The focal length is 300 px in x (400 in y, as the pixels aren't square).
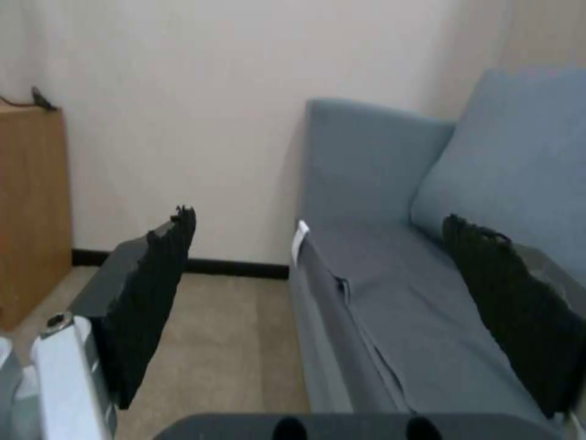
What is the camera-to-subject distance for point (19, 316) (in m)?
0.826

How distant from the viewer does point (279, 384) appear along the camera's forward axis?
2.609ft

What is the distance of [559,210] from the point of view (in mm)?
592

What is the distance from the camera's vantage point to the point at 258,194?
3.796ft

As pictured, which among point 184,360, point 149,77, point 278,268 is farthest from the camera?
point 278,268

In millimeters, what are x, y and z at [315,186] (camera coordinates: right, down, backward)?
(75, -89, -1029)

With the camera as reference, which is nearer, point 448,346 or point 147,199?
point 448,346

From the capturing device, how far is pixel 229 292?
1.101m

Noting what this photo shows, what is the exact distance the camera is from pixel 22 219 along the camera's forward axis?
0.824 meters

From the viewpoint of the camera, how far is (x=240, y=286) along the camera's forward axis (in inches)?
44.93

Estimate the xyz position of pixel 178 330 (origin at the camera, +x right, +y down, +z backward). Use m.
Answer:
(-0.354, 0.252, -0.903)

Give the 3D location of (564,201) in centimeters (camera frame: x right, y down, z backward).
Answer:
(54.4, -2.9, -59.0)

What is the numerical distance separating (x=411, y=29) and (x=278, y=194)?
68.9cm

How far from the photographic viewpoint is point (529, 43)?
1.067m

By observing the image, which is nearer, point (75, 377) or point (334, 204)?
point (75, 377)

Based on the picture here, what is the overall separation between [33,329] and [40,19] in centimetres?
72.7

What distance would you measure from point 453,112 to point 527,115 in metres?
0.486

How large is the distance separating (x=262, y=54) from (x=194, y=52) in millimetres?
235

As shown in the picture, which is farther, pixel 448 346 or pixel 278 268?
pixel 278 268

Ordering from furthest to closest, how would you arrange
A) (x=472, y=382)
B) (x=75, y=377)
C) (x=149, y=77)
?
(x=149, y=77), (x=472, y=382), (x=75, y=377)

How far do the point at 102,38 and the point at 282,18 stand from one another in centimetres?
60.7

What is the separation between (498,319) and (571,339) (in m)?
0.022

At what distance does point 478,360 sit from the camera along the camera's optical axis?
17.46 inches
